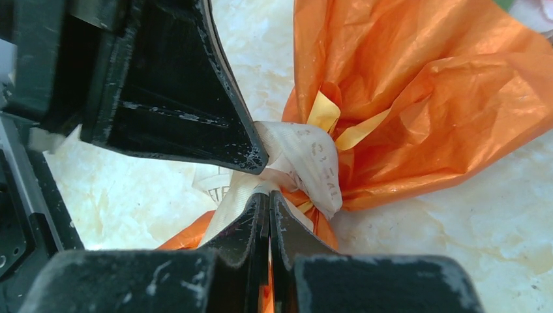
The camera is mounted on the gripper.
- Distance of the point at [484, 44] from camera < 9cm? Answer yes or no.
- no
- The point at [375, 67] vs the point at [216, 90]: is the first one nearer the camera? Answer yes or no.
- no
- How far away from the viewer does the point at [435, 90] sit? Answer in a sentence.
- The photo places the point at [435, 90] at a depth of 17.8cm.
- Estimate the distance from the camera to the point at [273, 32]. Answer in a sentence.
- The camera sees the point at [273, 32] at a depth of 30.7cm.
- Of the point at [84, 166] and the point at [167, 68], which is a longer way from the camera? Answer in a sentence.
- Seen from the camera, of the point at [84, 166] and the point at [167, 68] the further one is the point at [84, 166].
